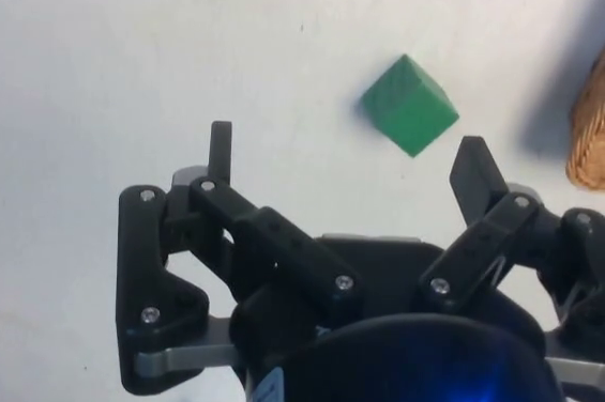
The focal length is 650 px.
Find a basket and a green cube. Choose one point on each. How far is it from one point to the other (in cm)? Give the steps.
Basket: at (589, 132), depth ~ 52.0 cm
Green cube: at (410, 106), depth ~ 50.4 cm
Offset in the image plane ~ 14.6 cm
Depth offset = 52.0 - 50.4 = 1.6 cm
Straight-line distance = sqrt(offset in the image plane**2 + depth offset**2) = sqrt(14.6**2 + 1.6**2) = 14.7 cm
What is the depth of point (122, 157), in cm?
56.8
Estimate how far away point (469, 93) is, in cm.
55.8
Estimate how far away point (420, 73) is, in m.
0.517
